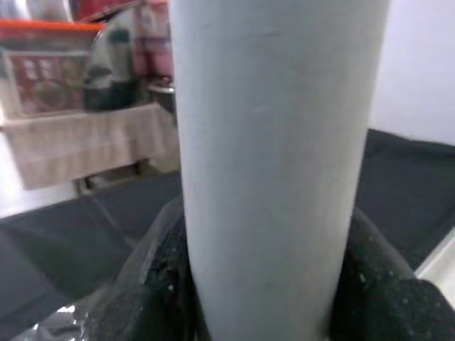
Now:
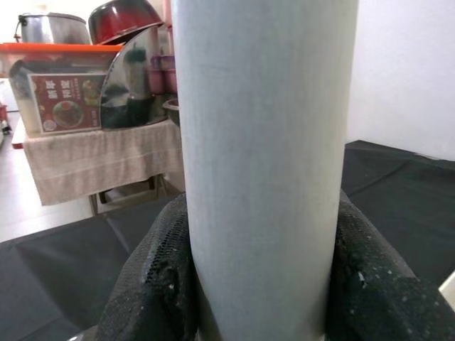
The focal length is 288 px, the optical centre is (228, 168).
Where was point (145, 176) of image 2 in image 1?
[131, 160]
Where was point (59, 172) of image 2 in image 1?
[41, 156]
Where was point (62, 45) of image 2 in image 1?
[40, 23]
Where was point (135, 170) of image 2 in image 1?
[120, 154]
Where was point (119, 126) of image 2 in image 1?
[103, 109]
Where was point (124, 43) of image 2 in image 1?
[105, 21]
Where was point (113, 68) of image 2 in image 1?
[95, 49]
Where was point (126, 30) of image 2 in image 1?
[108, 7]
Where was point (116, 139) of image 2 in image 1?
[100, 123]
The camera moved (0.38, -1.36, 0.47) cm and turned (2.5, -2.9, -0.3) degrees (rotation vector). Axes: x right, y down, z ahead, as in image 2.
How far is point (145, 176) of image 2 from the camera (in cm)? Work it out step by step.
Same point in image 1: (131, 160)
Lens distortion: small
Without the rotation = (131, 160) rotated by (-2.5, 2.9, 0.3) degrees = (147, 172)
Parallax in y = 172 - 176 = -4 px, too small to triangulate
Estimated depth ≈ 98.2 cm
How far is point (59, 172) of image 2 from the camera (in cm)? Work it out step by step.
Same point in image 1: (41, 156)
Lens distortion: small
Without the rotation = (41, 156) rotated by (-2.5, 2.9, 0.3) degrees = (61, 168)
Parallax in y = 168 - 172 = -4 px, too small to triangulate
Estimated depth ≈ 83.2 cm
